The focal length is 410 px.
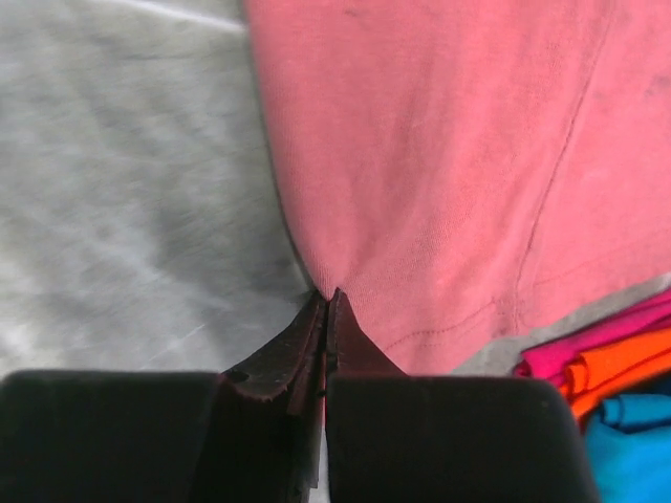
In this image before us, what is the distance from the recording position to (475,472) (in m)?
0.029

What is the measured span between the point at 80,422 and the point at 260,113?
0.090 meters

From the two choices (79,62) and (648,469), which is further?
(648,469)

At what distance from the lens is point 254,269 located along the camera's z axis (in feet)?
0.437

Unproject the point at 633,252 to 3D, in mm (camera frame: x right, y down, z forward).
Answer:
(150, 1, 212)

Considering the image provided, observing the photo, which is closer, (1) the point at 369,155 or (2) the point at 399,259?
(1) the point at 369,155

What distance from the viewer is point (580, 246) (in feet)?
0.631

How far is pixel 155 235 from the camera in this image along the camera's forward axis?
0.115 metres

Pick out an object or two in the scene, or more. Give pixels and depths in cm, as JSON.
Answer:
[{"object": "orange t-shirt", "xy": [619, 367], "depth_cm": 21.7}, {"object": "dusty-red t-shirt", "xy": [440, 157], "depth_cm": 13.5}, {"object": "teal-blue t-shirt", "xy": [629, 445], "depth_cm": 19.7}, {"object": "grey marble table", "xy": [106, 157], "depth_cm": 9.9}]

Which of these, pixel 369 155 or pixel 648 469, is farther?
pixel 648 469

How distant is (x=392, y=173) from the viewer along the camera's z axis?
132mm

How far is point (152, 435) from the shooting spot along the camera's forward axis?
3.1cm

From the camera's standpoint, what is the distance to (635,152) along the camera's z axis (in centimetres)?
17.0

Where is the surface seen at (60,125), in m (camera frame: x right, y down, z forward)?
(-0.064, -0.028, 0.092)

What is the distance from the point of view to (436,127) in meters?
0.129

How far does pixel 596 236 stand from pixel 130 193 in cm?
19.4

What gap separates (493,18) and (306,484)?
0.416ft

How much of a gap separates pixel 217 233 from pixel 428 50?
8.0cm
